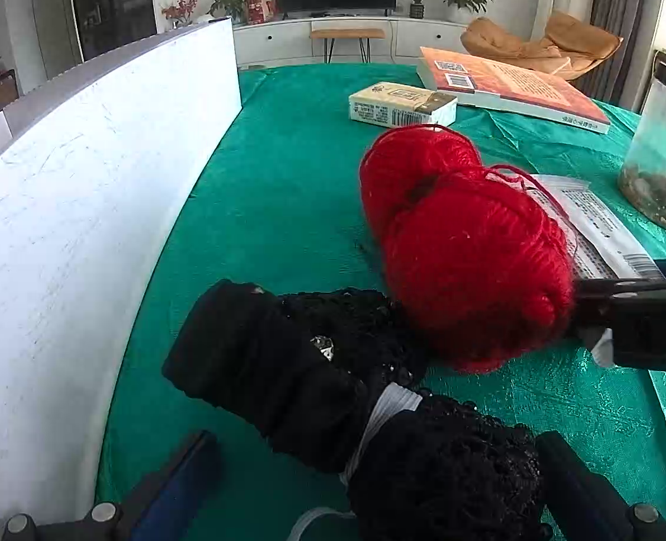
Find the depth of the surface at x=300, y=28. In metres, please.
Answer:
It's roughly 2.156 m from the lens.
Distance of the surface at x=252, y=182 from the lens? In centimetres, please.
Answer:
Somewhere near 21.7 cm.
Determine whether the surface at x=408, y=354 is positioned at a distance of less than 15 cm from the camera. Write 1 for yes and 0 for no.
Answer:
1
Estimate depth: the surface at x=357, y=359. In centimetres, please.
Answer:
Roughly 9.3 cm from the viewpoint.
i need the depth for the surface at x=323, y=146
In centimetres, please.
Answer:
The surface at x=323, y=146 sits about 24.9 cm away.
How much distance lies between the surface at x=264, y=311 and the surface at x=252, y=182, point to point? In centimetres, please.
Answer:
Just about 15.0 cm.
